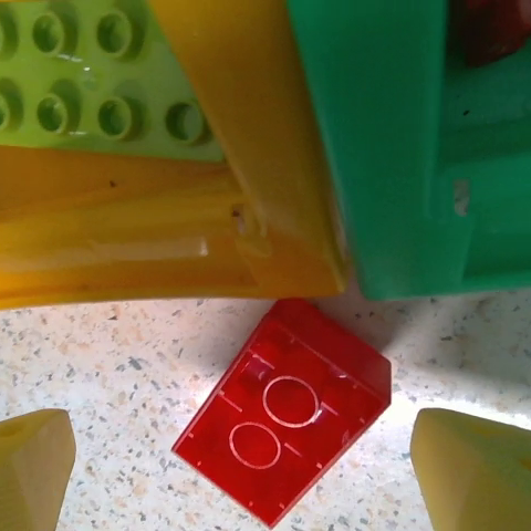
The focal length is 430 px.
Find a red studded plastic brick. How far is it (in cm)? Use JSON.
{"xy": [305, 386], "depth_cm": 9.6}
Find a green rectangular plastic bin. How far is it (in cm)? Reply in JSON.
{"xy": [458, 160], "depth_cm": 5.2}
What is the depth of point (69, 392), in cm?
15.1
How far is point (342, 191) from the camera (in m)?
0.052
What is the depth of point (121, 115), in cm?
9.3
